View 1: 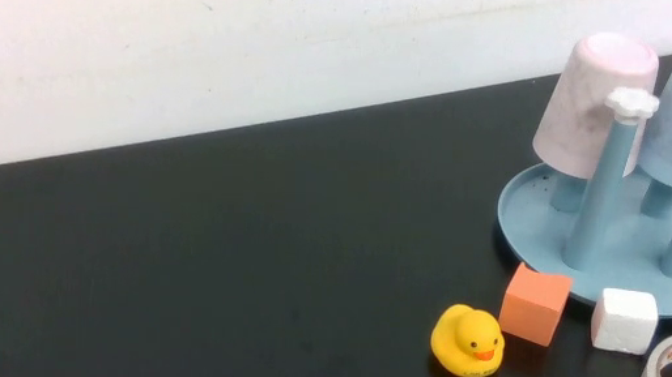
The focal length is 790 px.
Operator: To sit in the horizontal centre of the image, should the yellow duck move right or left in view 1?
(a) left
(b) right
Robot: (a)
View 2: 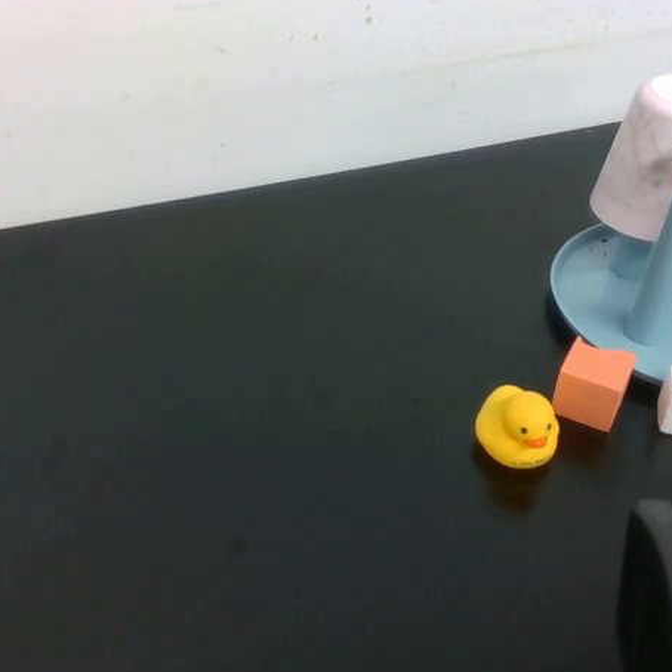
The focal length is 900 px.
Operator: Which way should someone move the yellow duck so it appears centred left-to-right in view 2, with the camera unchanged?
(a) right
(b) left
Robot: (b)
